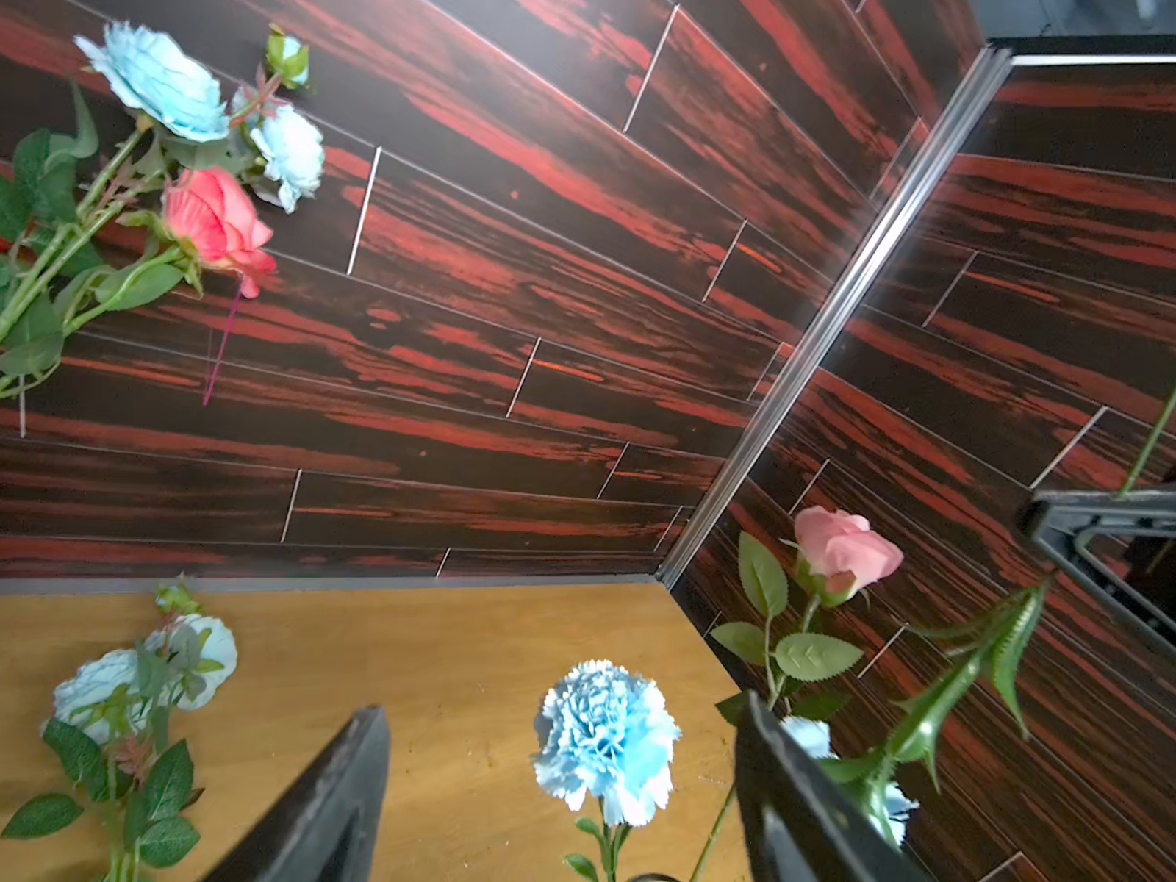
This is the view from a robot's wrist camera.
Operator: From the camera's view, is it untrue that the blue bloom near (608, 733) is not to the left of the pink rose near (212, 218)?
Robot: No.
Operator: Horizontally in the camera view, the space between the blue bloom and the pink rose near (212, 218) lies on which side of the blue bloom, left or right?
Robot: Left.
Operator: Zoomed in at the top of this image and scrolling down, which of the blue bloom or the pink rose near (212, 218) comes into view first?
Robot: The pink rose.
